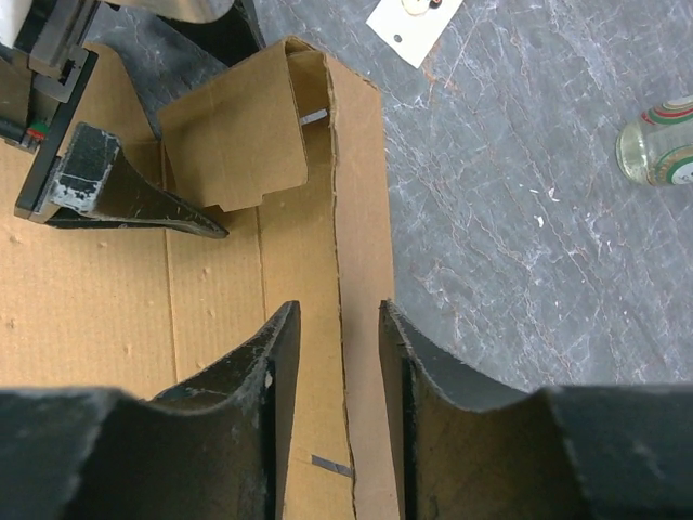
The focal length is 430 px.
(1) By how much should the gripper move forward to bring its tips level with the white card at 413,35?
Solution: Close to 21.2 centimetres.
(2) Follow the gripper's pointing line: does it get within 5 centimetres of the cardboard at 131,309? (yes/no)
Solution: no
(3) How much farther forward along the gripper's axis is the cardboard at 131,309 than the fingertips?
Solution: 3.8 centimetres in the pointing direction.
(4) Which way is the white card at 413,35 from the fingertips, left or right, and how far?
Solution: 5.1 centimetres right, more or less.
